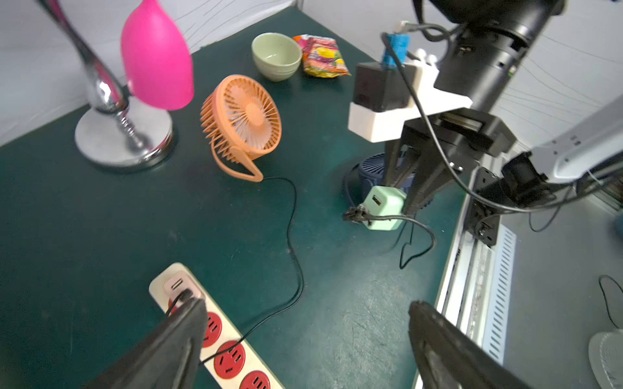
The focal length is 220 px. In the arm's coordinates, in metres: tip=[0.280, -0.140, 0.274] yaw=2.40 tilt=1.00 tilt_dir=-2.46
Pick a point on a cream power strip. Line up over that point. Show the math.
Cream power strip: at (238, 369)
Going straight down, the gripper lands at: (269, 319)
Offset right in the picture ≈ -0.034 m
Offset up in the picture ≈ -0.049 m
Picture right, in the arm's axes = (cos(yaw), sin(yaw)) = (cos(2.40), sin(2.40)) = (-0.737, 0.675)
Picture up, in the arm's axes = (-sin(yaw), cos(yaw)) = (-0.675, -0.737)
Move = offset right × picture right + offset up × picture up = -0.034 × (-0.737, 0.675) + (-0.049) × (-0.675, -0.737) = (0.058, 0.013) m
New position = tip + move = (0.280, -0.140) + (0.058, 0.013) = (0.338, -0.127) m
Length of the move = √(0.058² + 0.013²) = 0.059 m
Lined up to begin with (within 0.02 m)? 0.059 ≥ 0.02, so no
